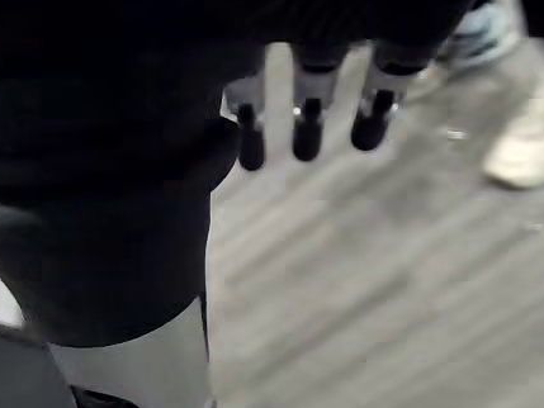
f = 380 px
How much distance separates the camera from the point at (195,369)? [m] That's 0.083 m.
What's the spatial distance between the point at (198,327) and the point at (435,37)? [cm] Close to 7.6 cm.
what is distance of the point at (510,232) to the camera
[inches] 23.4 in.
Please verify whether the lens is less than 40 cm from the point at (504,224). no
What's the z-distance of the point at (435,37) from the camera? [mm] Estimated at 71 mm.
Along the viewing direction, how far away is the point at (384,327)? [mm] The depth is 632 mm.
